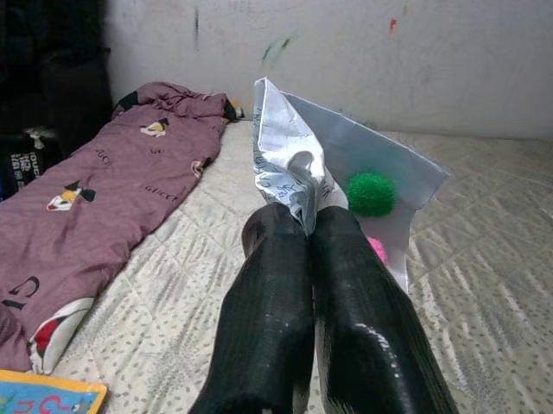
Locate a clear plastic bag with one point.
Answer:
(384, 168)

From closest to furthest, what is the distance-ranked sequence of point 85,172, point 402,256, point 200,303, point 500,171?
point 402,256 < point 200,303 < point 85,172 < point 500,171

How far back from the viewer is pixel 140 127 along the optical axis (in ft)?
3.855

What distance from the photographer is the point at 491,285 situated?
0.651 meters

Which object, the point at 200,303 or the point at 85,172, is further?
the point at 85,172

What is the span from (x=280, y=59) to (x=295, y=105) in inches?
50.80

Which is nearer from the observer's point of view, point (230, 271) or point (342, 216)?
point (342, 216)

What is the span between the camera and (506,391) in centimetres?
47.5

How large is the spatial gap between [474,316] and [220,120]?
999mm

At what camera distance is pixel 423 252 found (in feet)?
2.384

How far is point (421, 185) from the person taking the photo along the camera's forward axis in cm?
13.8

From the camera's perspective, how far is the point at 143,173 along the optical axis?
0.948 m

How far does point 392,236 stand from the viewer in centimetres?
14.8

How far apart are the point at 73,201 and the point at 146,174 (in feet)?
0.616

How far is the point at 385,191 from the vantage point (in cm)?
13.5

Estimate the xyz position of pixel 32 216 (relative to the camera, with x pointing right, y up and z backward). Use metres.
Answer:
(-0.531, -0.029, -0.767)

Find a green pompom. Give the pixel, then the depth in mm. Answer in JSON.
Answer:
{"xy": [371, 192], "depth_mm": 136}

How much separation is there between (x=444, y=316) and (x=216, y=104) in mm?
1035

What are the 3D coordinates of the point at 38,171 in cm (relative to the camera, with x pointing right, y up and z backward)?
(-84.9, 11.6, -125.7)
